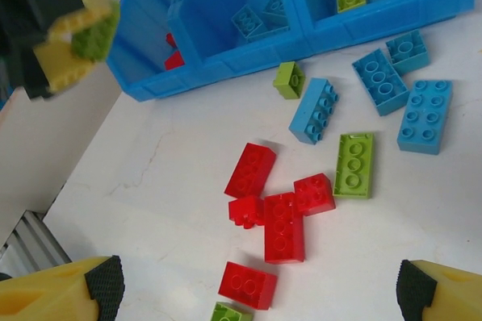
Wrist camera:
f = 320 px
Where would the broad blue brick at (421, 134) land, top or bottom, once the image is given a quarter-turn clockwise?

bottom

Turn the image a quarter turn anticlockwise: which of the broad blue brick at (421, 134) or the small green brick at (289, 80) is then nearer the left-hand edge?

the small green brick

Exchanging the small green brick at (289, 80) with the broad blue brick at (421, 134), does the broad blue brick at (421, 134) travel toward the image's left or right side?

left

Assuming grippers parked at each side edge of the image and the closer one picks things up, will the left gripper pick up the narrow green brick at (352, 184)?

no

